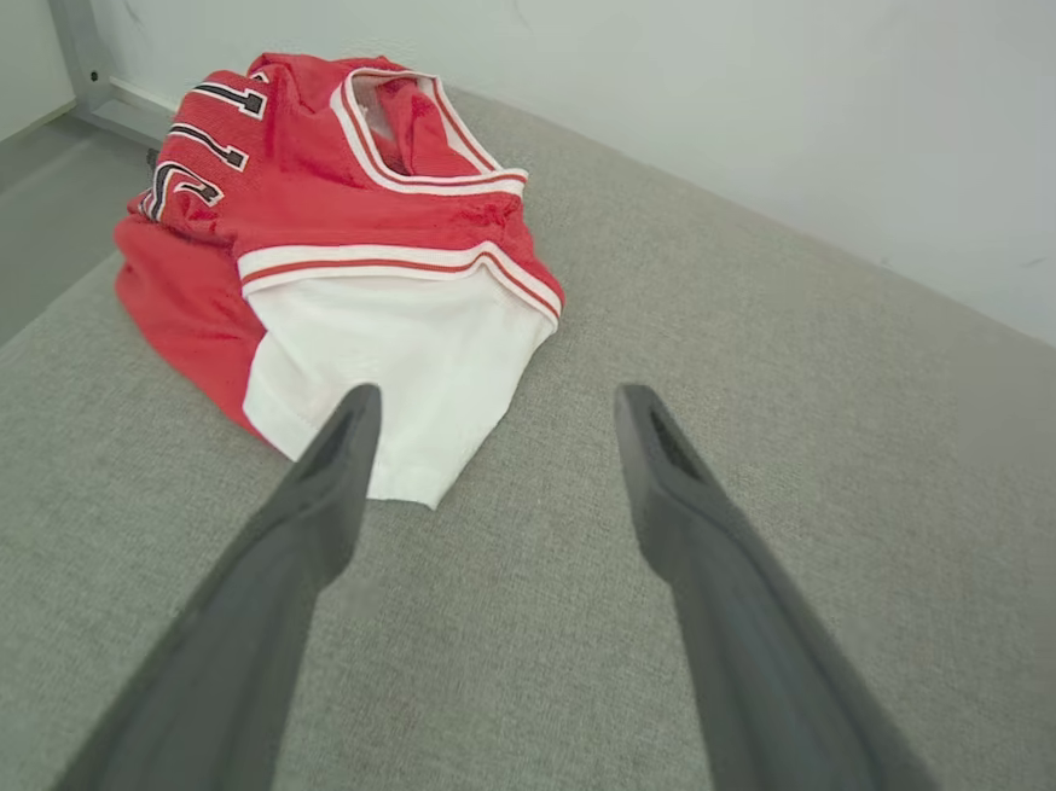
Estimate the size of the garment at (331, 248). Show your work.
Real span: about 20.6 cm
Opposite edges: (162, 145), (526, 367)
Span in pixels = sqrt((526 - 162)^2 + (367 - 145)^2) = 426 px
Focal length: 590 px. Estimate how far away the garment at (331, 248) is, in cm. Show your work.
Depth = focal length * real span / span in pixels = 590 * 20.6 / 426 = 28.5 cm
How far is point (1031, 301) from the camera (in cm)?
57.3
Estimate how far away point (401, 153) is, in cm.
33.3
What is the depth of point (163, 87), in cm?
76.0
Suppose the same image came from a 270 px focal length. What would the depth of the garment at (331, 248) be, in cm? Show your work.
Depth = focal length * real span / span in pixels = 270 * 20.6 / 426 = 13.1 cm
